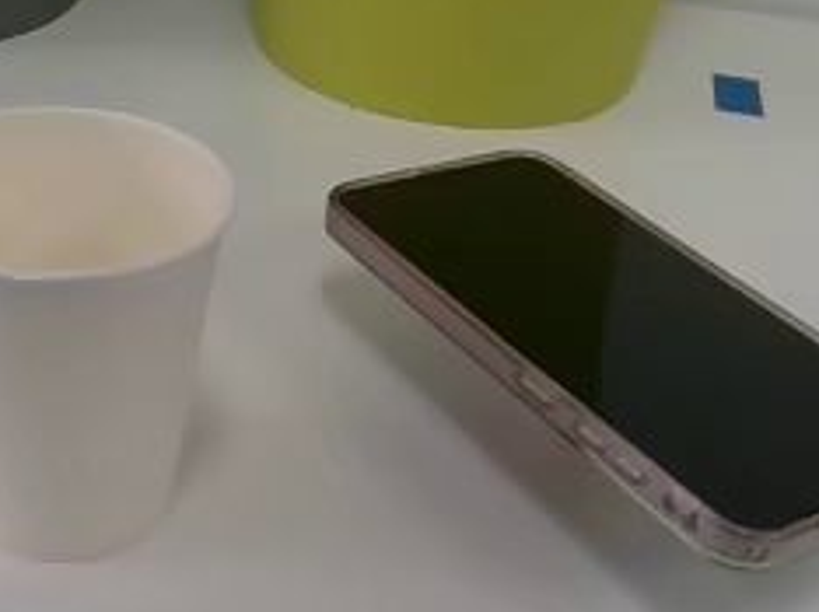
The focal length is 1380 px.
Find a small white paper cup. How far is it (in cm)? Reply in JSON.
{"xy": [57, 306], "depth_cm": 25.7}
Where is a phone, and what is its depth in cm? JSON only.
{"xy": [729, 421], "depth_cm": 31.0}
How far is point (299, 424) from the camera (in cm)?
35.8
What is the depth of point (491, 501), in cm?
33.9
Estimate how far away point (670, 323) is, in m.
0.34
